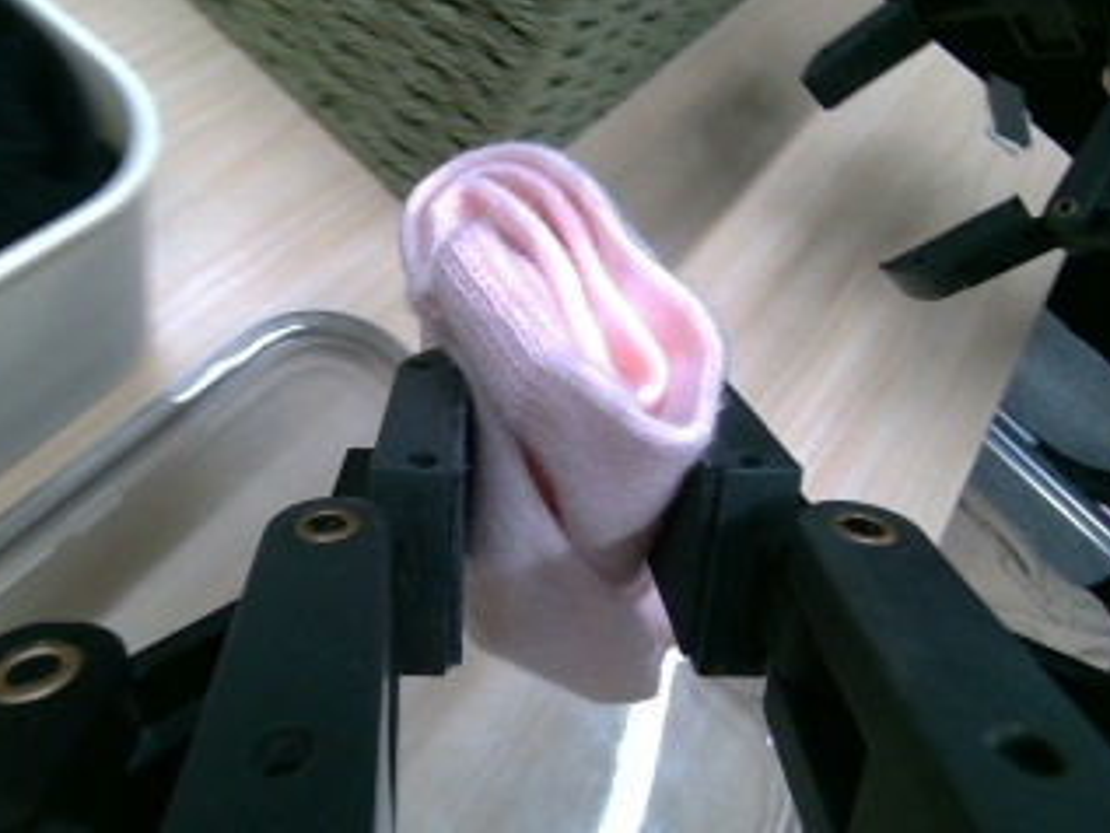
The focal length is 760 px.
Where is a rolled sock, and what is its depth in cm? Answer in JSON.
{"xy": [565, 404], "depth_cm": 8.4}
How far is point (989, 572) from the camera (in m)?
0.310
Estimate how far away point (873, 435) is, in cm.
27.1
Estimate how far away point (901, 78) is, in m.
0.376
